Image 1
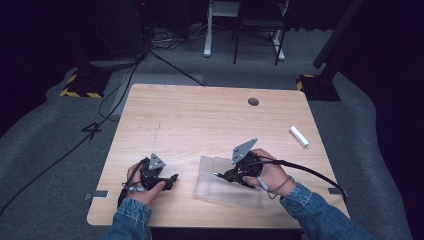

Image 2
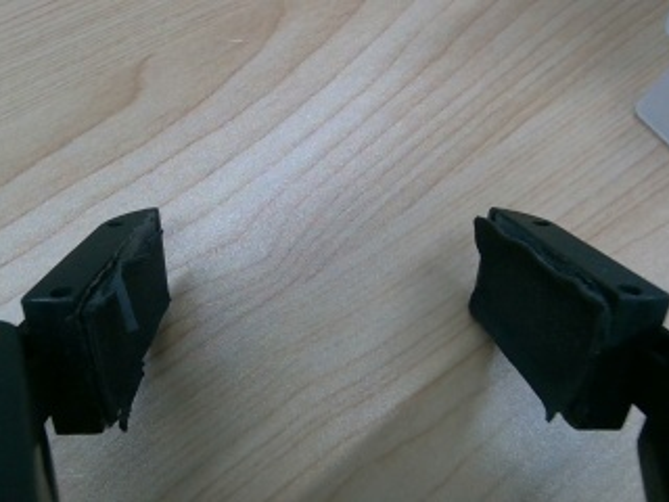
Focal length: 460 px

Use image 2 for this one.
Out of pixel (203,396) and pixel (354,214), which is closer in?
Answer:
pixel (203,396)
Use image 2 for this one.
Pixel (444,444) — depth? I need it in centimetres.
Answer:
approximately 9.2 centimeters
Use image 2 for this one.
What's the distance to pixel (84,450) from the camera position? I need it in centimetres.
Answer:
approximately 8.4 centimeters
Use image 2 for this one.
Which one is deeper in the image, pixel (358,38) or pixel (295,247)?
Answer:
pixel (358,38)
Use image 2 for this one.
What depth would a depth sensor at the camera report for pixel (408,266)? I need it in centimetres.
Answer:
approximately 10.9 centimeters
